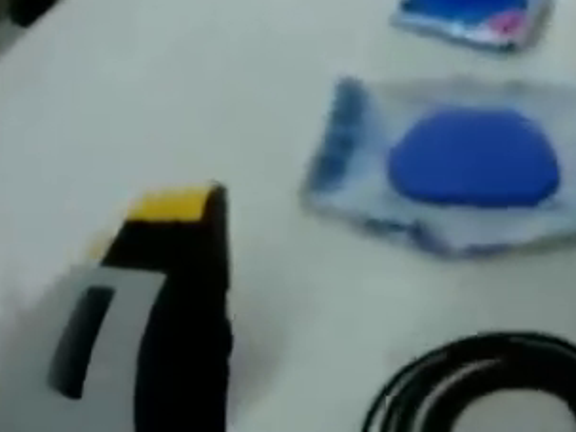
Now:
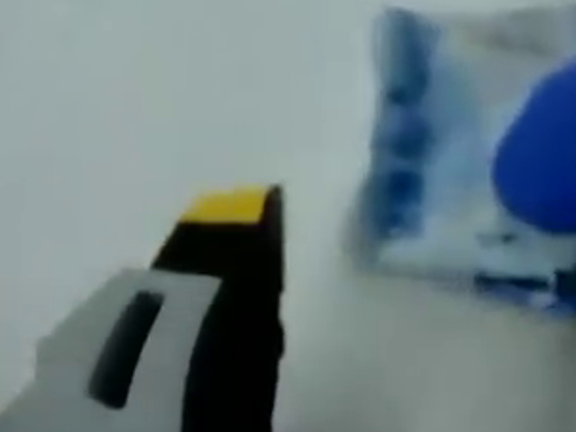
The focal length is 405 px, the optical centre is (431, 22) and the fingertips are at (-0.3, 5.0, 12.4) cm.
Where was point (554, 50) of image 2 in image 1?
[434, 102]
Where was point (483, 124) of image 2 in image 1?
[386, 139]
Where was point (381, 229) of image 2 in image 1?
[319, 186]
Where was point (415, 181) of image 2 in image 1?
[342, 165]
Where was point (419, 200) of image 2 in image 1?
[342, 174]
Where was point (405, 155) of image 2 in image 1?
[339, 149]
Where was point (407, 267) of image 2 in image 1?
[330, 209]
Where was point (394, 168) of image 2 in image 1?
[332, 154]
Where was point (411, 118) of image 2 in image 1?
[346, 132]
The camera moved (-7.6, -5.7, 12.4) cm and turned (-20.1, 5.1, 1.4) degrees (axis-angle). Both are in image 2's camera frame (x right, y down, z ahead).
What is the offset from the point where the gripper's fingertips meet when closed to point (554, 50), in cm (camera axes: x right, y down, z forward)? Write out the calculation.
In image 1: (434, 102)
Lens distortion: small
With the camera's turn undone = (434, 102) rotated by (20.1, -5.1, -1.4) degrees = (398, -41)
Parallax in x = 398 − 554 = -156 px
Pixels from centre = 398 − 431 = -33 px
Depth = (focal length × move right − pixels from centre × move ahead) / parallax = (405 × (-7.6) − (-33) × 12.4) / (-156) = (-3078 − (-409.2)) / (-156) = -2668.8 / (-156) = 17.1 cm
Right of the camera = (x − centre x) × depth / focal length = (554 − 431) × 17.1 / 405 = 5.2 cm
Down from the camera = (y − centre y) × depth / focal length = (50 − 22) × 17.1 / 405 = 1.2 cm
Offset = (right, down, depth) − fingertips = (5.2, 1.2, 17.1) − (-0.3, 5.0, 12.4) = (5.5, -3.8, 4.7) cm
Between the fingers? no
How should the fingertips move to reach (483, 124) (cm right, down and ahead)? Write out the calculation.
In image 1: (386, 139)
Lens distortion: small
With the camera's turn undone = (386, 139) rotated by (20.1, -5.1, -1.4) degrees = (352, -4)
Parallax in x = 352 − 483 = -131 px
Pixels from centre = 352 − 431 = -79 px
Depth = (focal length × move right − pixels from centre × move ahead) / parallax = (405 × (-7.6) − (-79) × 12.4) / (-131) = (-3078 − (-979.6)) / (-131) = -2098.4 / (-131) = 16.0 cm
Right of the camera ≈ 2.1 cm
Down from the camera ≈ 4.2 cm
Offset = (right, down, depth) − fingertips = (2.1, 4.2, 16.0) − (-0.3, 5.0, 12.4) = (2.4, -0.8, 3.6) cm
Between the fingers? no
